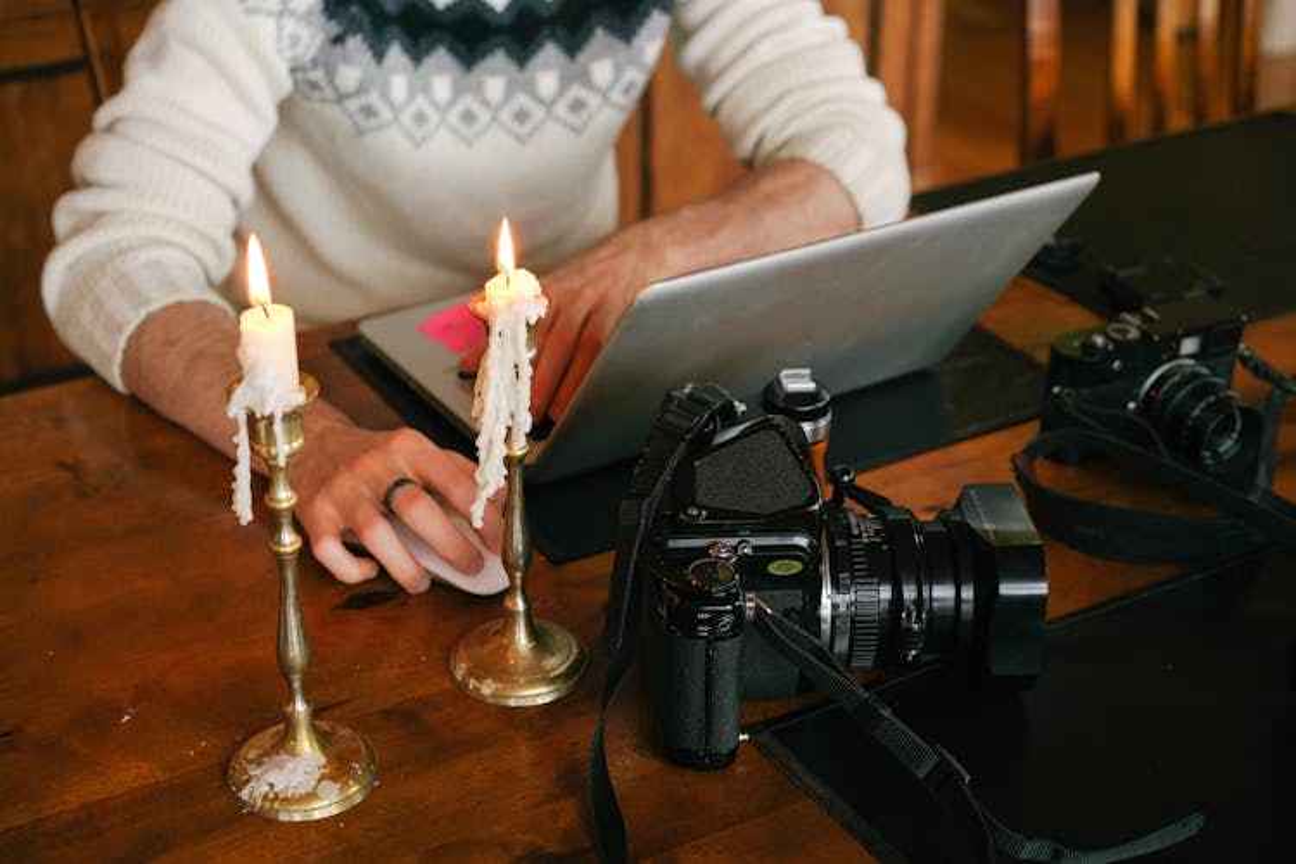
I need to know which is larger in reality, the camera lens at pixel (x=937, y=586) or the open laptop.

open laptop

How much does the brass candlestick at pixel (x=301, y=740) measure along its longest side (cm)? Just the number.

19.3

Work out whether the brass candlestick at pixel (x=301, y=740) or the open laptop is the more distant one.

open laptop

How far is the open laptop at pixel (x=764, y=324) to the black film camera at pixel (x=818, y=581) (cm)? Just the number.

19.0

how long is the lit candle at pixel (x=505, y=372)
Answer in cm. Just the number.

13.0

